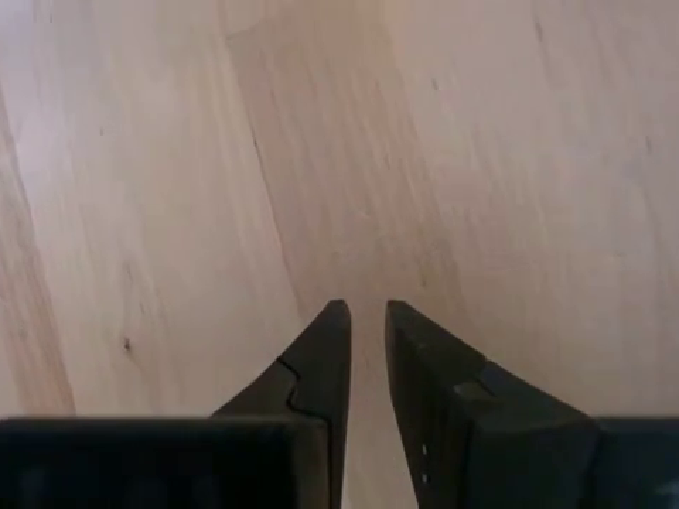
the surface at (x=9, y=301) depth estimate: 0.165 meters
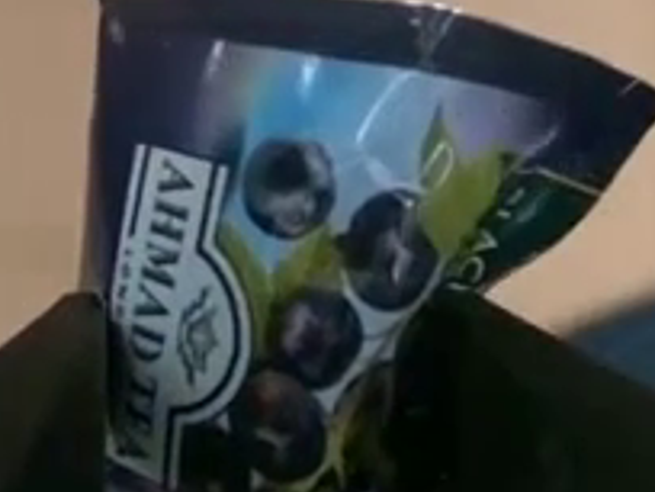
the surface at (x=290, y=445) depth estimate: 0.098 meters
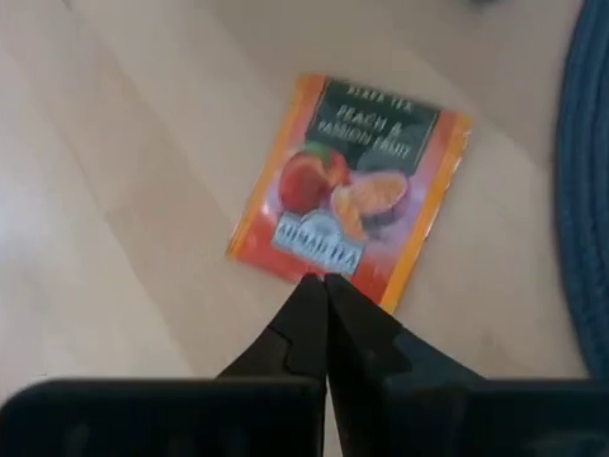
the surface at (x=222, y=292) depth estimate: 0.159 meters
